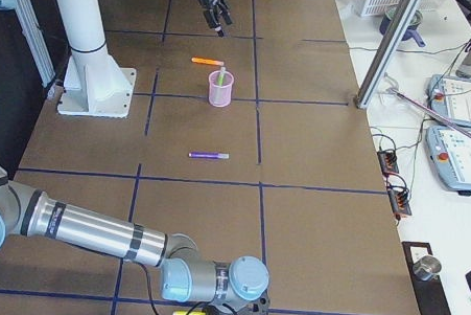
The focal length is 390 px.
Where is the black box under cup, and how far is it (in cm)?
(431, 296), 106.8 cm
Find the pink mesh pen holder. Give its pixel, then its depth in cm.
(219, 89), 140.8 cm
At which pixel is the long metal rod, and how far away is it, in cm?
(407, 99), 160.1 cm
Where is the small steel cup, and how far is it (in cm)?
(425, 269), 108.0 cm
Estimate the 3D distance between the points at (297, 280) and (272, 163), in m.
0.411
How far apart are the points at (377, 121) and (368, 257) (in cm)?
70.0
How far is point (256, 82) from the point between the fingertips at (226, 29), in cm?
26.5
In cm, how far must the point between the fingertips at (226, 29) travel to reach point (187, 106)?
29.7
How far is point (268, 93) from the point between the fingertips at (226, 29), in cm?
29.8
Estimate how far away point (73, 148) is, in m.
1.334
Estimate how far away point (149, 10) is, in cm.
181.5
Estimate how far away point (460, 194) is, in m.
1.346
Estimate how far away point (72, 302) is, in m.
1.021
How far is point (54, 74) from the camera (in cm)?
141.2
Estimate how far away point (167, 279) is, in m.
0.683
